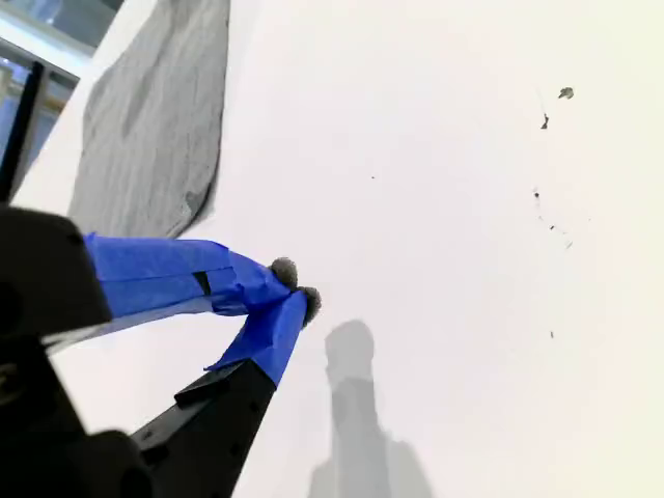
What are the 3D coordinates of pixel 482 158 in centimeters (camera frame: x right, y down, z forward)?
(4.1, -2.5, 13.2)

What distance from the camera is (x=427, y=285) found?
5.26 inches

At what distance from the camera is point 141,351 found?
10.23 inches

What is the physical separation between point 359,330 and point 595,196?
7.6 centimetres

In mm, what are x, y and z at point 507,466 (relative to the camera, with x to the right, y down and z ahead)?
(39, 49, 106)

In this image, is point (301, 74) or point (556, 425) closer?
point (556, 425)

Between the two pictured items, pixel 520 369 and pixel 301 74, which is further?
pixel 301 74

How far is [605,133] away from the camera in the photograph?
109 mm

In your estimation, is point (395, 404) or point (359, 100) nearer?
point (395, 404)

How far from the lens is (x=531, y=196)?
118mm

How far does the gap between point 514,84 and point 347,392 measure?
102 mm

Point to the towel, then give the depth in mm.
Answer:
[157, 136], 341 mm

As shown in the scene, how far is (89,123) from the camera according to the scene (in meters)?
0.487

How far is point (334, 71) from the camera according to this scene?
7.93 inches

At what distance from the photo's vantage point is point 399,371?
13.3cm

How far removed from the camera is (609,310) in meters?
0.099

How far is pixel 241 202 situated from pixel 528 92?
0.471ft

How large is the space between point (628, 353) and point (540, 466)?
0.100 feet
